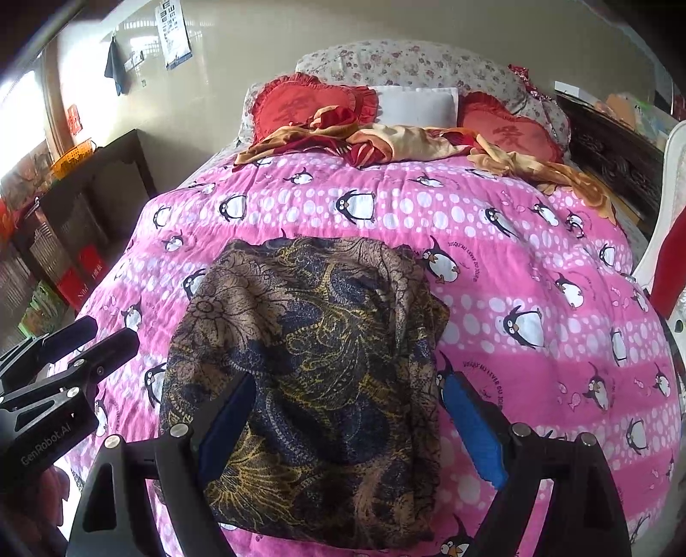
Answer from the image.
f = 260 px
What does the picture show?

A dark paisley-patterned cloth lies folded on a pink penguin-print blanket on a bed, with black gripper arms in front and pillows at the far end.

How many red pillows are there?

Two

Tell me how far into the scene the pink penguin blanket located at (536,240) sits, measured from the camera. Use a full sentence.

From the look of it, the pink penguin blanket located at (536,240) is 11.2 inches from the camera.

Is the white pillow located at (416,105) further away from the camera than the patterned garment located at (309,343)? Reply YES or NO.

YES

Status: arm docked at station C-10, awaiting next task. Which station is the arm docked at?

The arm is docked at station C-10.

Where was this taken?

In a bedroom

